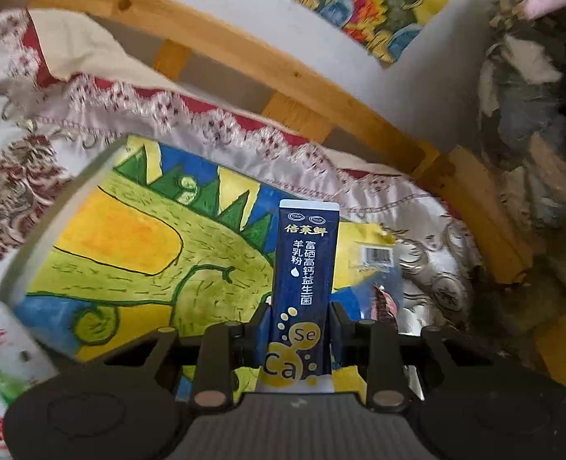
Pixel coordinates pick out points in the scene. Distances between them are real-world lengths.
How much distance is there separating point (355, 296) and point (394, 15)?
1.591 feet

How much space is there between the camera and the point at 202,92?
16.39 inches

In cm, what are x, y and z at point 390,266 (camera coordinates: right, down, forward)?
(13.1, 4.5, 35.2)

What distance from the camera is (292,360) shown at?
0.406 ft

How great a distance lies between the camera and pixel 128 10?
303mm

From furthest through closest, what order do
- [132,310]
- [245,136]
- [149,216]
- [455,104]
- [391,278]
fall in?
[455,104], [245,136], [391,278], [149,216], [132,310]

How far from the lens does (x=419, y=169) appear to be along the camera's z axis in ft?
1.856

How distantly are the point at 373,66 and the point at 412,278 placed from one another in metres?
0.389

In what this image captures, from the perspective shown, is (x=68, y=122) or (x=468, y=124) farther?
(x=468, y=124)

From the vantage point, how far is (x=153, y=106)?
326 mm

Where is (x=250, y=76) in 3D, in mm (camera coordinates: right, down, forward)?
(-51, -231, 414)

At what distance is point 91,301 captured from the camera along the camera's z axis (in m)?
0.206

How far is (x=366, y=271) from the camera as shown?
36.2 cm

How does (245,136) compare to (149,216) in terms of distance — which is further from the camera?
(245,136)

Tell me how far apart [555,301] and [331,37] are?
0.514 m

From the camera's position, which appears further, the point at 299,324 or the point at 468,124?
the point at 468,124

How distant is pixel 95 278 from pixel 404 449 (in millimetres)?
255

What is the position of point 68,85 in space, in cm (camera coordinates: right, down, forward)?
(-28.7, -19.1, 29.4)

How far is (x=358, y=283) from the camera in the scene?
13.92 inches

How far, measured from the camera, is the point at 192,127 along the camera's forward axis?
348 millimetres

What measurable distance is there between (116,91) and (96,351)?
302 mm

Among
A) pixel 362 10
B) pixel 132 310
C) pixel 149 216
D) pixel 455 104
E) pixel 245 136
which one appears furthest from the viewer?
pixel 455 104

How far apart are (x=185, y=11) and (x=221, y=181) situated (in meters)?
0.259
